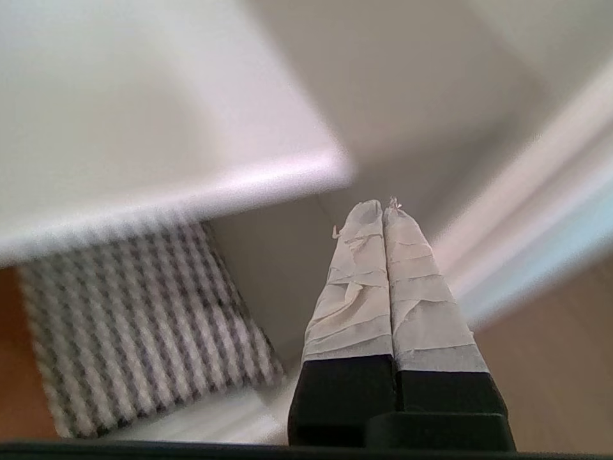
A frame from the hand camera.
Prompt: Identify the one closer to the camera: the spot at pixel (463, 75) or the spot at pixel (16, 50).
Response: spot at pixel (16, 50)

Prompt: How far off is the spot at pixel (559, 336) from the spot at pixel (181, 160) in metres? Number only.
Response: 1.042

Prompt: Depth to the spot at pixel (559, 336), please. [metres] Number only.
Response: 0.956

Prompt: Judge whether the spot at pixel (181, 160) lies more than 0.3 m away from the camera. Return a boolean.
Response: False

